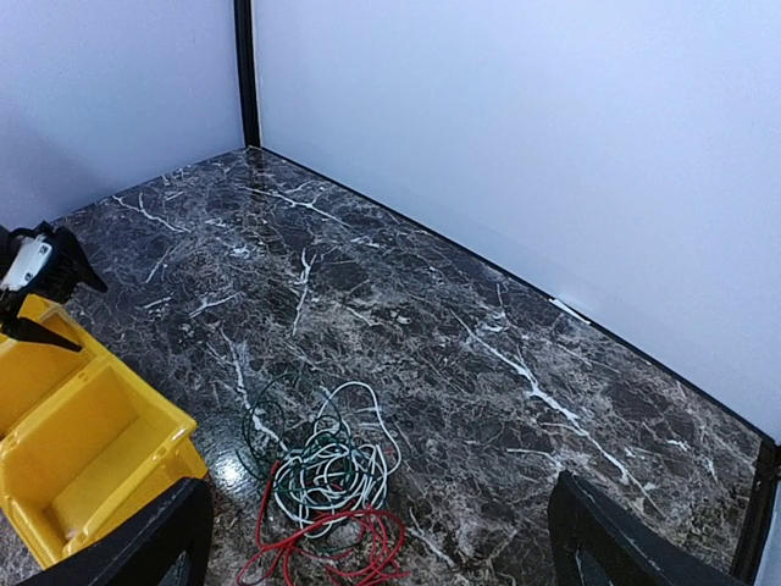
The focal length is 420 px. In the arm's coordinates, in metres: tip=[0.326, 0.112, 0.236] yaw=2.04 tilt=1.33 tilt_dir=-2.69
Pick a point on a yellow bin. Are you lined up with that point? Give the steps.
Yellow bin: at (93, 444)
Going straight down, the gripper lands: below the picture
Offset right in the picture ~ -0.251 m
Offset up in the picture ~ 0.111 m
Picture right, in the arm's axes = (cos(yaw), sin(yaw)) = (cos(2.04), sin(2.04)) = (-0.452, 0.892)
Picture up, in the arm's axes = (-sin(yaw), cos(yaw)) = (-0.892, -0.452)
Move = offset right * picture right + offset up * picture up = -0.251 * (-0.452, 0.892) + 0.111 * (-0.892, -0.452) = (0.014, -0.274) m
Target = tip + move = (0.326, 0.112) + (0.014, -0.274) = (0.340, -0.162) m
Length of the move = sqrt(0.014**2 + (-0.274)**2) = 0.274 m
Lined up (within 0.02 m)? 0.274 >= 0.02, so no
